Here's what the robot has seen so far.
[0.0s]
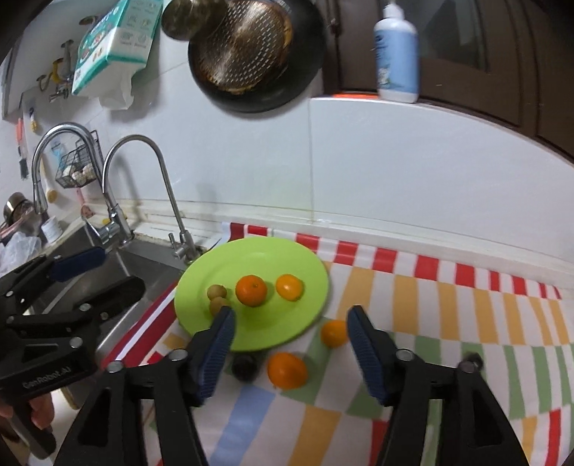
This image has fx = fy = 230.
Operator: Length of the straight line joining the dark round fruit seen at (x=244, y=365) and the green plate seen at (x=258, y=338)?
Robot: 4 cm
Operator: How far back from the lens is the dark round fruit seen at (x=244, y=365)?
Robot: 20 cm
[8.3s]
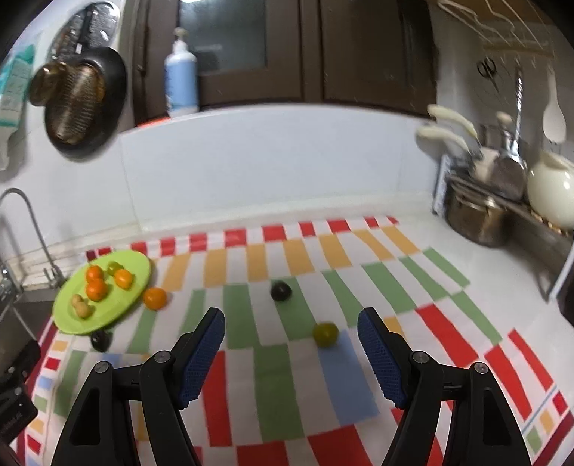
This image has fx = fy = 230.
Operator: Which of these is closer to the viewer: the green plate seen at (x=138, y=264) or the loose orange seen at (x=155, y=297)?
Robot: the loose orange
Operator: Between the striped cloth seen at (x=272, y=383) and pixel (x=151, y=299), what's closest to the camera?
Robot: the striped cloth seen at (x=272, y=383)
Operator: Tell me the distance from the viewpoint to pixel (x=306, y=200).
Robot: 46 cm
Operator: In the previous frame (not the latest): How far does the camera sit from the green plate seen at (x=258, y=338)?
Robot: 24 cm
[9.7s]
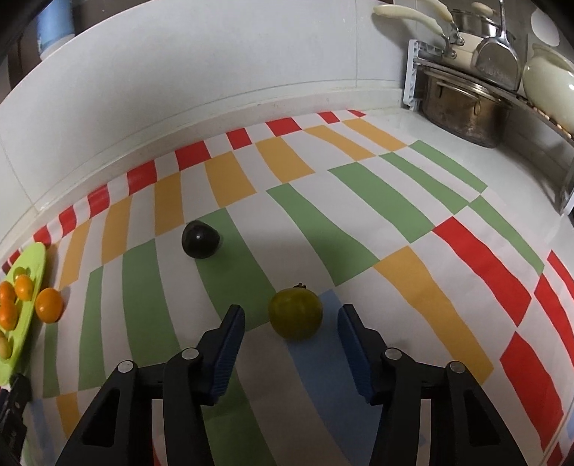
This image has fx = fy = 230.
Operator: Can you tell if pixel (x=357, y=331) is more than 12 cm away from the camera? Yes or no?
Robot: no
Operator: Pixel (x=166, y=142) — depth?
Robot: 26 cm
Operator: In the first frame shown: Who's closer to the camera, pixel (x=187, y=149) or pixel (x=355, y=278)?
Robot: pixel (x=355, y=278)
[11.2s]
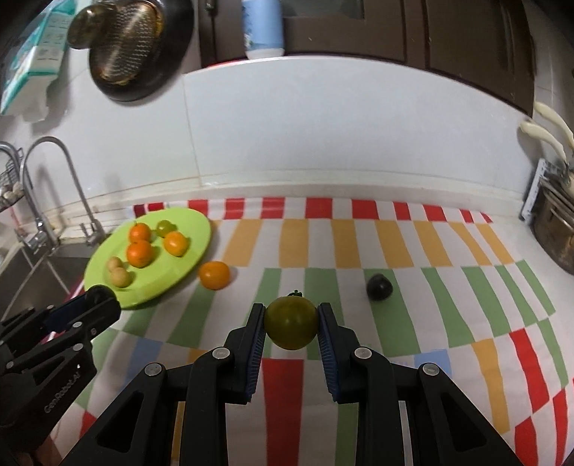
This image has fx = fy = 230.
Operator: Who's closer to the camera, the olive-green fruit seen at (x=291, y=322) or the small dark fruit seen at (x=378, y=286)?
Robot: the olive-green fruit
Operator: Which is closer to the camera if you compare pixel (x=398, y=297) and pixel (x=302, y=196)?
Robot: pixel (x=398, y=297)
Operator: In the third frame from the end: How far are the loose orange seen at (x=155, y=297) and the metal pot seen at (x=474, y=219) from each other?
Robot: 61 cm
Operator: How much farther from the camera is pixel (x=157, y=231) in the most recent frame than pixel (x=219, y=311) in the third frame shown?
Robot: 19 cm
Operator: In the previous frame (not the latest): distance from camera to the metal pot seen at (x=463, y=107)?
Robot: 27 cm
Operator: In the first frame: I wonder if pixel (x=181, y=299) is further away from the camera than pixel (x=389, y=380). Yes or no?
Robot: yes
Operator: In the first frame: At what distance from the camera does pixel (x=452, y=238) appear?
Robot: 30 cm
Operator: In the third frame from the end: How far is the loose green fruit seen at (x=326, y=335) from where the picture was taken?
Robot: 22 cm
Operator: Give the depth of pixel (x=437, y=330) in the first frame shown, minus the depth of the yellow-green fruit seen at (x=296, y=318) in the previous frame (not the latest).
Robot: 12 cm
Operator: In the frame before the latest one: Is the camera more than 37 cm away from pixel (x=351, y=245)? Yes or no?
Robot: no
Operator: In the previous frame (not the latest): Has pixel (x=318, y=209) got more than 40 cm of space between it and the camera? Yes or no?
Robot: no
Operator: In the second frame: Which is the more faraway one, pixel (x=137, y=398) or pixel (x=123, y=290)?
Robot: pixel (x=123, y=290)
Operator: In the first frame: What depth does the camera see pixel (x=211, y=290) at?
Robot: 29 cm
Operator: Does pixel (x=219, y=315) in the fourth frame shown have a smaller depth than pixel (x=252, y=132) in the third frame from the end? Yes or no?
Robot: yes
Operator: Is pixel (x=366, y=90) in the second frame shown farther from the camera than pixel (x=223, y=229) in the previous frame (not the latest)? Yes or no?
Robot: yes
